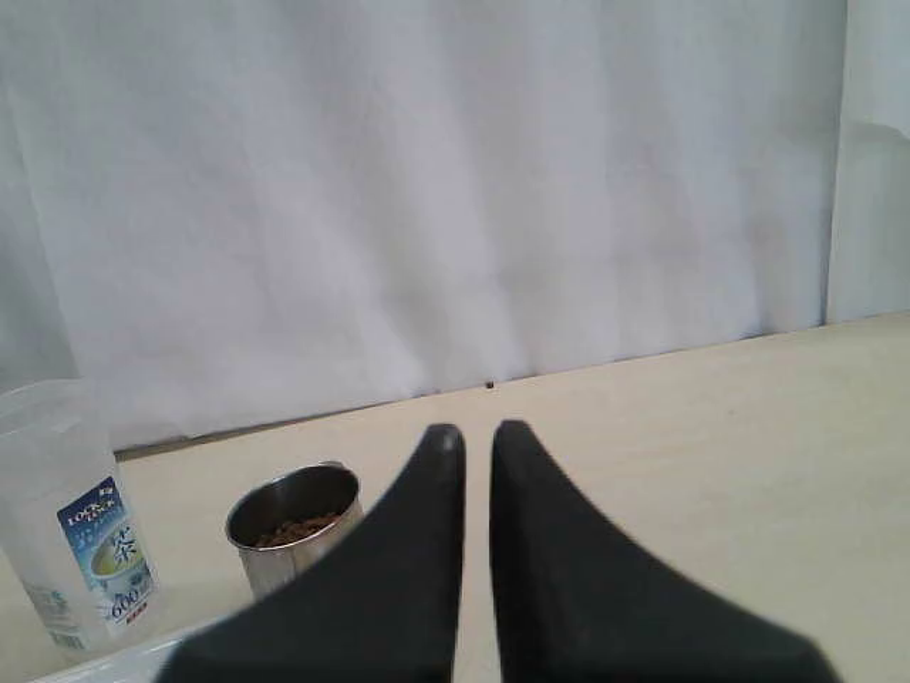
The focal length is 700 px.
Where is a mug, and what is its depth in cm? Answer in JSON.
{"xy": [269, 561], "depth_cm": 39.9}
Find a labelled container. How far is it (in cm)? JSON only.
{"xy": [66, 512], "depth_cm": 41.3}
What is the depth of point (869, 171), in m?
0.65
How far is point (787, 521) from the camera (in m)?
0.45
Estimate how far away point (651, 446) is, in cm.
55.7
